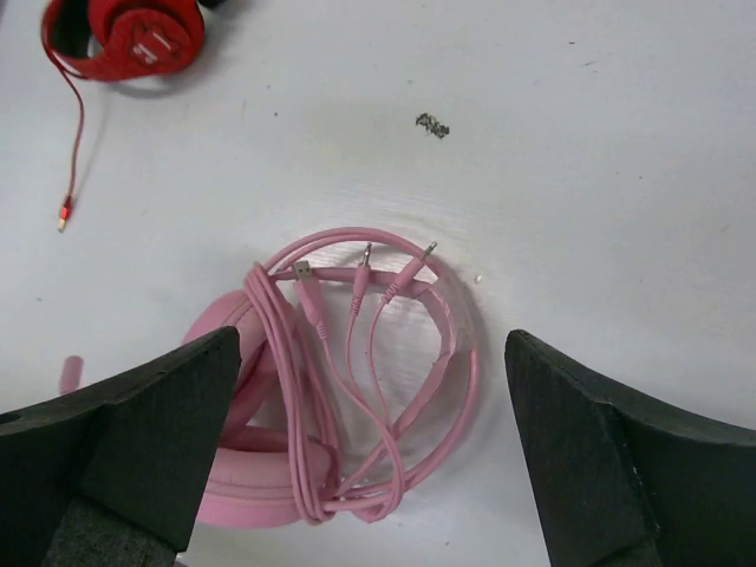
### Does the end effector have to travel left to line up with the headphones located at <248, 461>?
Yes

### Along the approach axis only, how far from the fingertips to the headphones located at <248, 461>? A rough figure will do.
Around 0.01m to go.

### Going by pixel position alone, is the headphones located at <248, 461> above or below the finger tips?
In the photo, the headphones located at <248, 461> is below the finger tips.

